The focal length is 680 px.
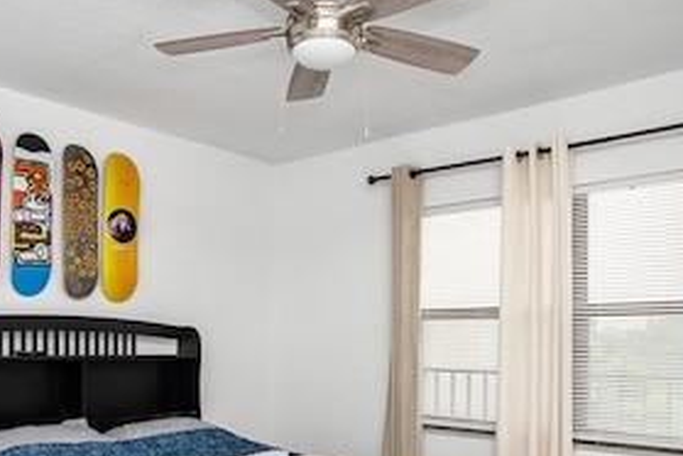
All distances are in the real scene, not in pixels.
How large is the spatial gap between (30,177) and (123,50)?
95 centimetres

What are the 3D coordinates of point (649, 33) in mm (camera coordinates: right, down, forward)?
(1281, -786, 3184)

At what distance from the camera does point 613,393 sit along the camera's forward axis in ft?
11.7

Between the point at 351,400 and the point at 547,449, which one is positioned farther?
the point at 351,400

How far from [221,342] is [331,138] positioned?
1.55 metres

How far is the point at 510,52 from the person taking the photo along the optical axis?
3.31 m

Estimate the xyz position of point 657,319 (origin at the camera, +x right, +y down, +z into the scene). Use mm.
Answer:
(1547, 482, 3500)

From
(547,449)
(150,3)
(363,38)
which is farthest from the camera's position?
(547,449)

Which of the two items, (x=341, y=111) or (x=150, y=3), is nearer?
(x=150, y=3)

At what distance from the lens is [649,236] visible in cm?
360

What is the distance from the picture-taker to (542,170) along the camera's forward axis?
387cm

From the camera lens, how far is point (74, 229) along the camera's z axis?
3724mm

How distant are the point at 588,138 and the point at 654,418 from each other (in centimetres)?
147

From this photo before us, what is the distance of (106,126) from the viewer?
4.03m

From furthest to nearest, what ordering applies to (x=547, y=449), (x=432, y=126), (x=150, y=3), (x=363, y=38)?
1. (x=432, y=126)
2. (x=547, y=449)
3. (x=150, y=3)
4. (x=363, y=38)

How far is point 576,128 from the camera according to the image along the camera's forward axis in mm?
3878

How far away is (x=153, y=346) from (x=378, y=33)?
2.62 metres

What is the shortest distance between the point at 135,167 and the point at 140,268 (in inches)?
24.0

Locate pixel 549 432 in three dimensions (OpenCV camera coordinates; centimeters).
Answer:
(108, 109, 357)

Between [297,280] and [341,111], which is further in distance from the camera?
[297,280]

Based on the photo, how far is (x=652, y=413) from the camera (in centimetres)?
344

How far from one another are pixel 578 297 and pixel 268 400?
90.8 inches

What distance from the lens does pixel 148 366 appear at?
3.99m
